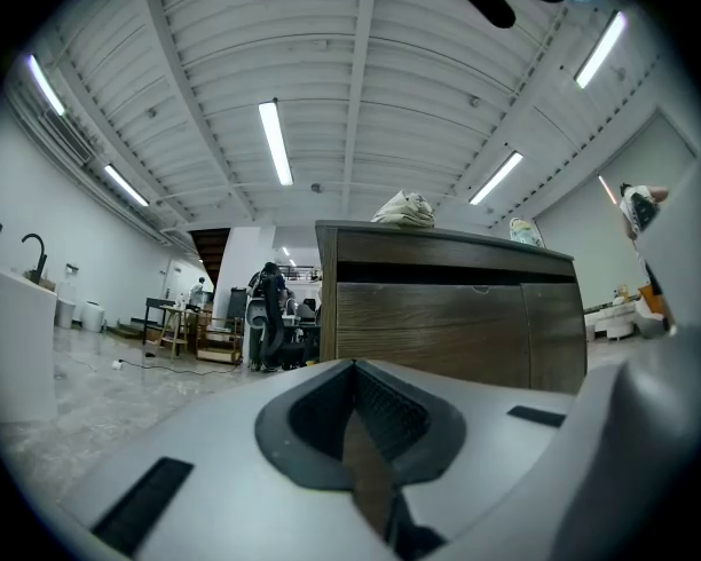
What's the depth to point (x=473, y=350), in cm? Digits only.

22.4

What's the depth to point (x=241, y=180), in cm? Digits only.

239.5

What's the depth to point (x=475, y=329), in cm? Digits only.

23.4

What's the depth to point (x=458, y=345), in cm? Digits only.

22.4

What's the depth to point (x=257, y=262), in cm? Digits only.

302.6

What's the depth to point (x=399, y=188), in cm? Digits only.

270.9

